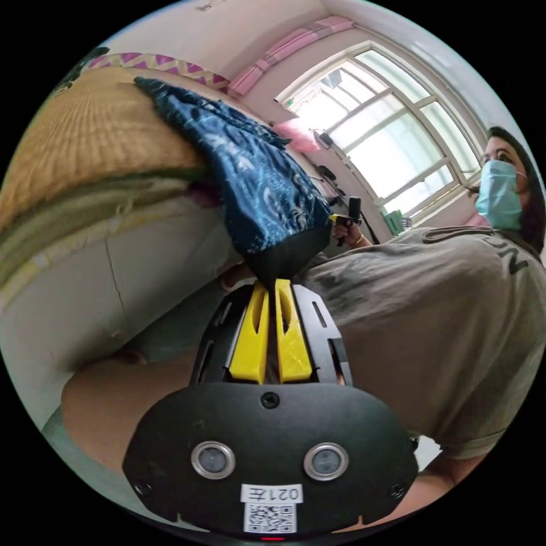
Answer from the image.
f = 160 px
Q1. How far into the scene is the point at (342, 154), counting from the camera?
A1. approx. 158 centimeters

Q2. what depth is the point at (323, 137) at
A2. approx. 147 centimeters

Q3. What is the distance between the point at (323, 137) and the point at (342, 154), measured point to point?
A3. approx. 32 centimeters

